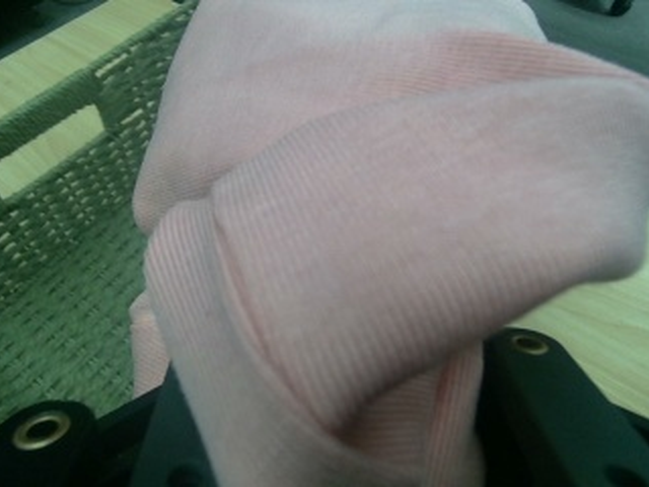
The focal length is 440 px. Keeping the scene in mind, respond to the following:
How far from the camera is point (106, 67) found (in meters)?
0.27

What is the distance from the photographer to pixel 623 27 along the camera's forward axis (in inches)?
63.40

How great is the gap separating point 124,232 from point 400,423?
1.032 feet

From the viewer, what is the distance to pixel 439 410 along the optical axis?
0.227 ft

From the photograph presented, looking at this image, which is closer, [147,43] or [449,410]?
[449,410]

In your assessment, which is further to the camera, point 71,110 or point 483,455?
point 71,110

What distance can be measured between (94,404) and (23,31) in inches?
66.28

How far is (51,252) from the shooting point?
30.7 cm

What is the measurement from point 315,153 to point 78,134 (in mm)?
404

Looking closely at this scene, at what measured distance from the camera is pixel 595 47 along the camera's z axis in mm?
1539

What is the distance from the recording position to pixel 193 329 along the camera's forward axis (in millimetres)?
60

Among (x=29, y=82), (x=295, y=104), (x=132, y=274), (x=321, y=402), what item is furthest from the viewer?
(x=29, y=82)

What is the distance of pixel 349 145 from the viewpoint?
0.203ft

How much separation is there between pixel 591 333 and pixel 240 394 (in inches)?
12.69

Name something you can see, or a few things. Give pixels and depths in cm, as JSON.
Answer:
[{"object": "pink cloth", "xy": [382, 226], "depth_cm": 5.7}]

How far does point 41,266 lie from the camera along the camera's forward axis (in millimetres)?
305

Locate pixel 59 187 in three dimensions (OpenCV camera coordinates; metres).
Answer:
(-0.176, -0.037, 0.284)

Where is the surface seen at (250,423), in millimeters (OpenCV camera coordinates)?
(-9, 23, 55)
